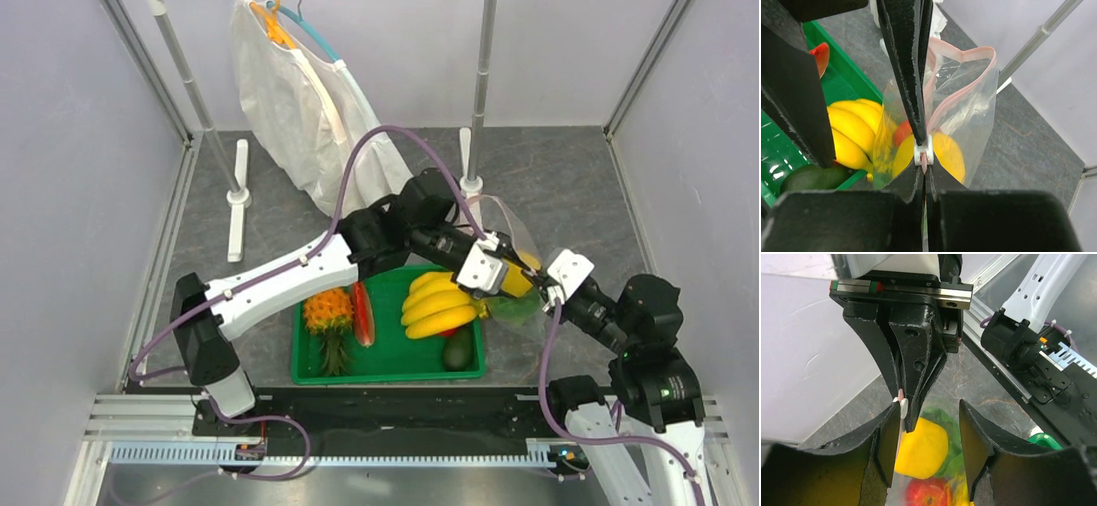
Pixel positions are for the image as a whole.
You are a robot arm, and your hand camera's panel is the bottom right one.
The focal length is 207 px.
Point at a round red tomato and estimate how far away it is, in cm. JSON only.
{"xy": [926, 494], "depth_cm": 30.9}
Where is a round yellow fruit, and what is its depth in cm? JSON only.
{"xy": [921, 447], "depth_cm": 23.2}
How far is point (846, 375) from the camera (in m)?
0.645
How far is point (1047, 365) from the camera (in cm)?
41.1
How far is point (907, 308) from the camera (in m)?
0.106
